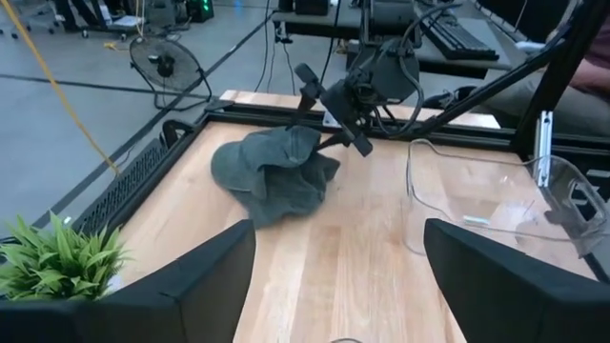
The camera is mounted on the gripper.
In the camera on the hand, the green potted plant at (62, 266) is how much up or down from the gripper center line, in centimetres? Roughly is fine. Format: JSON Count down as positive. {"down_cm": 12}
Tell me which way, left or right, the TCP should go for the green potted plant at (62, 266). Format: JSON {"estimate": "left"}
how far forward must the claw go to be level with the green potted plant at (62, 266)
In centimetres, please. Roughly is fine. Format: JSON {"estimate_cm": 14}
